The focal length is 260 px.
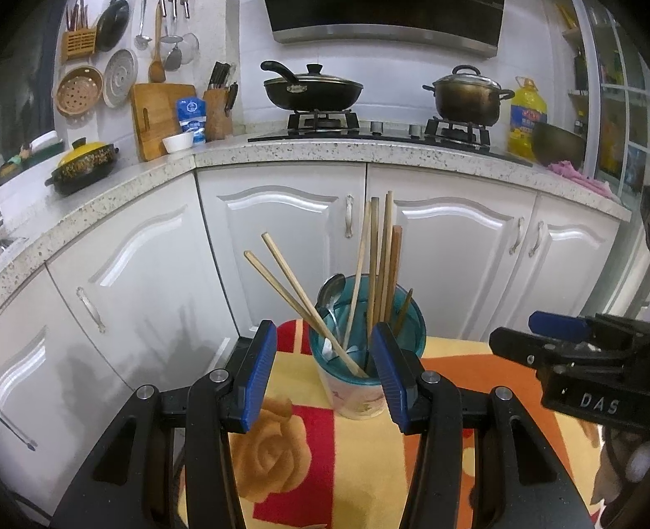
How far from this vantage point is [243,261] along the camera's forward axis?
0.739 m

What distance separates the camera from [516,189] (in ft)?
1.516

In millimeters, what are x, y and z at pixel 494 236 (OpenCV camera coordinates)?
(427, -72, 541)

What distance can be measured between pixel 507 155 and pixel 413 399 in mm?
745

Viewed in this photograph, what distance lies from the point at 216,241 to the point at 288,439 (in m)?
0.606

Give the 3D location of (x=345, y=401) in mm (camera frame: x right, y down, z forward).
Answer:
(22, 144, 242)

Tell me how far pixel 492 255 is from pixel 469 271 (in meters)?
0.079

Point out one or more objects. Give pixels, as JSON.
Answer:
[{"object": "holder", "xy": [360, 362]}]

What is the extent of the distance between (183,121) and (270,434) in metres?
0.951

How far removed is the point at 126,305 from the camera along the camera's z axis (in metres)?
0.410

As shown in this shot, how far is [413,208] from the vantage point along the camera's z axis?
0.558m

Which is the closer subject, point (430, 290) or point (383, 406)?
point (383, 406)

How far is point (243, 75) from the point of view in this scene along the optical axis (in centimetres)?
88.8

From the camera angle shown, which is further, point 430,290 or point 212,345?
point 212,345

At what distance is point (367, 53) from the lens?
2.525 ft

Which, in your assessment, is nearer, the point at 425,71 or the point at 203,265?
the point at 203,265

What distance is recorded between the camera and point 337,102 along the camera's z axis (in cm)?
65.0

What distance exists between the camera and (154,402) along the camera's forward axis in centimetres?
6.1
